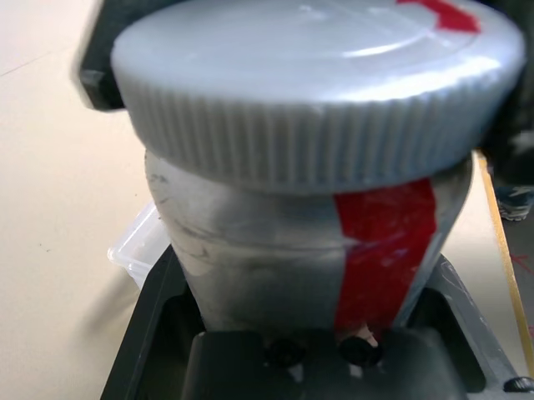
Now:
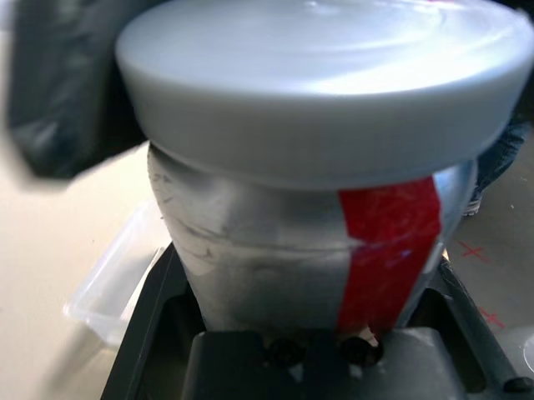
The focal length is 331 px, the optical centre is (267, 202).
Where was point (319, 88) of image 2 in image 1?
moved
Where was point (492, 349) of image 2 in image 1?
on the gripper
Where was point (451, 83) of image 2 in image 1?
moved
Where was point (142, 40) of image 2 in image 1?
moved
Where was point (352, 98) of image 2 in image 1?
moved
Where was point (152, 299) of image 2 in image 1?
on the gripper
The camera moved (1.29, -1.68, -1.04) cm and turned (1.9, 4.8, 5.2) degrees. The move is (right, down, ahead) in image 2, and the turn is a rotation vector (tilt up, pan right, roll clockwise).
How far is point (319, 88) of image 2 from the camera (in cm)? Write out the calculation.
In image 1: it moved, so can't triangulate
Depth ~ 4.5 cm
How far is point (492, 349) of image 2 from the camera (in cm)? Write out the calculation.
In image 1: it moves with the camera, so can't triangulate
Depth ~ 6.8 cm
